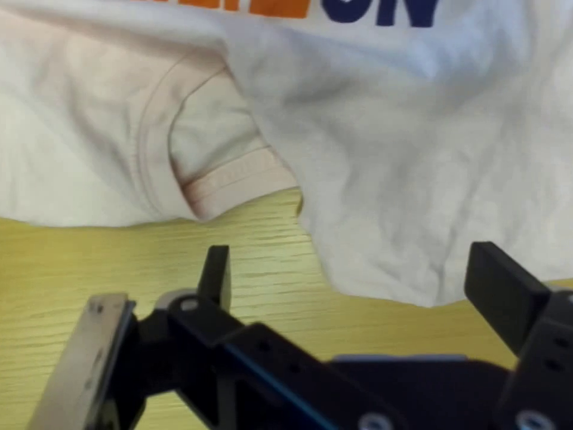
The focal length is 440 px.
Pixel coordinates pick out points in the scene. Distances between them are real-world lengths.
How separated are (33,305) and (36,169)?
0.085 metres

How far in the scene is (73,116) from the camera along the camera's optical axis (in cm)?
23.0

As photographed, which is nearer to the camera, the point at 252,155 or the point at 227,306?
the point at 227,306

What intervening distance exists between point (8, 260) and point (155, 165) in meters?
0.109

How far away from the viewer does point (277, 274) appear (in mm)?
260

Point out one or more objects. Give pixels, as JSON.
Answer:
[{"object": "neck band", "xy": [157, 144]}]

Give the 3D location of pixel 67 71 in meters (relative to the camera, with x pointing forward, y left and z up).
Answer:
(0.225, 0.114, 0.075)

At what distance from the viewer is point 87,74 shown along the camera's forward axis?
226 mm

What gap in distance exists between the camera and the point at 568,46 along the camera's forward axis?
0.230m

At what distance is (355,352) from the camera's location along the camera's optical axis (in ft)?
0.896

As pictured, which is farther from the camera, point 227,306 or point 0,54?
point 0,54

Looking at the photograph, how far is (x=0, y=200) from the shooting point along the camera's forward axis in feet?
0.795

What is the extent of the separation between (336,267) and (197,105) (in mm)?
123

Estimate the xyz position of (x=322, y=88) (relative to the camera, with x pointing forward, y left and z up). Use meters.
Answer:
(0.227, -0.019, 0.065)

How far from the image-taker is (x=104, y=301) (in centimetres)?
11.1

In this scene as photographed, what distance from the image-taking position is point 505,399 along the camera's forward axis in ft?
0.247

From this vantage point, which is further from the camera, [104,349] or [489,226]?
[489,226]

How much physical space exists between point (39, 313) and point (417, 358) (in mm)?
245
